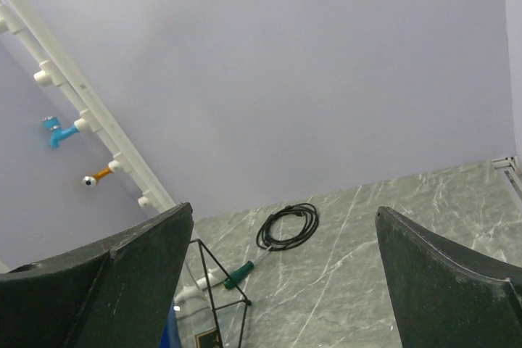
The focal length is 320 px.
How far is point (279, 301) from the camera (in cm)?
67.2
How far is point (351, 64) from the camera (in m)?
0.728
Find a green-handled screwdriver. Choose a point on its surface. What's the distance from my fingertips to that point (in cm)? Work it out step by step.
Where the fingertips would meet: at (282, 212), depth ~ 14.9 cm
Green-handled screwdriver: at (238, 275), depth ~ 76.4 cm
Ahead = object depth - fingertip depth = 76.4 - 14.9 = 61.5 cm
Right of the fingertips ~ -12.9 cm
Down from the fingertips ~ 23.1 cm
Straight-line distance = sqrt(ahead**2 + right**2 + down**2) = sqrt(61.5**2 + (-12.9)**2 + 23.1**2) = 66.9 cm
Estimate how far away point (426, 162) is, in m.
0.819
